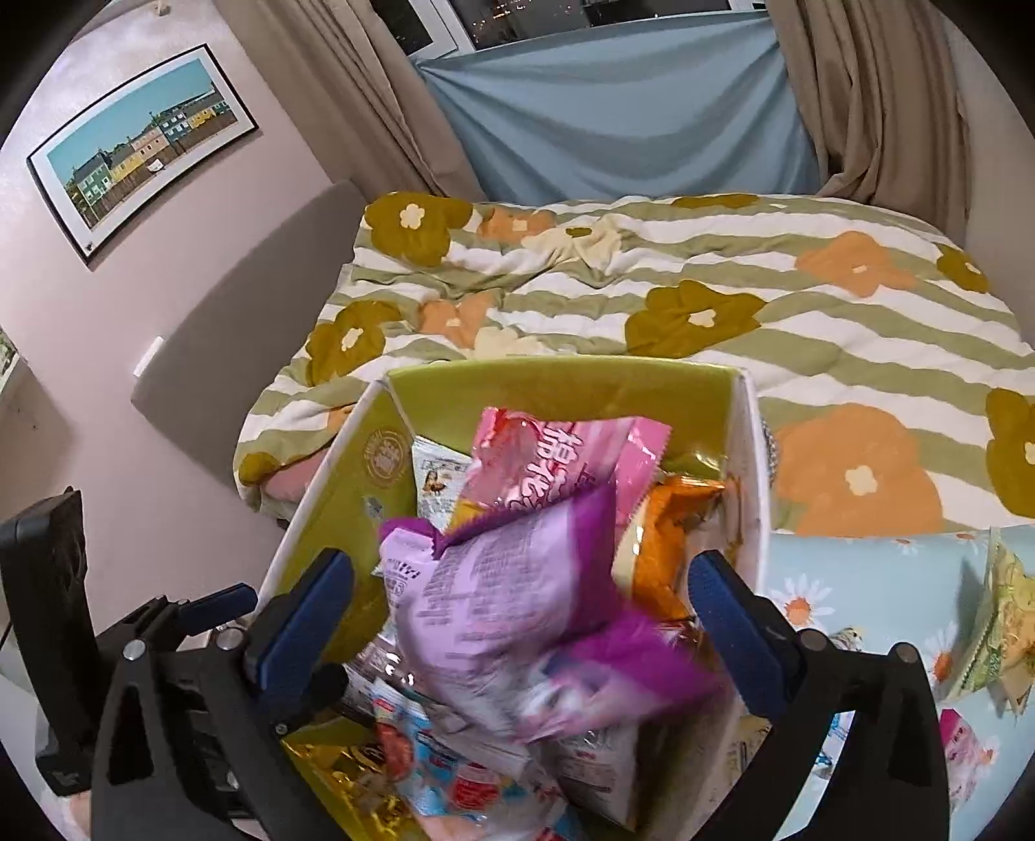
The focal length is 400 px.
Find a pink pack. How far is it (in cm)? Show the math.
Location: (557, 460)
Endpoints: (469, 469), (653, 481)
Size in pixels = sqrt((653 - 469)^2 + (481 - 469)^2) = 184 px
Actual size ≈ 9.8 cm
Depth = focal length * actual size / size in pixels = 400 * 9.8 / 184 = 21.3 cm
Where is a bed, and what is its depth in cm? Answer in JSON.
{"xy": [841, 311], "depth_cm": 48.1}
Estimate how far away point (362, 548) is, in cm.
26.9
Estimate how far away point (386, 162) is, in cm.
107.8
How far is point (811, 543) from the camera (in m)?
0.217
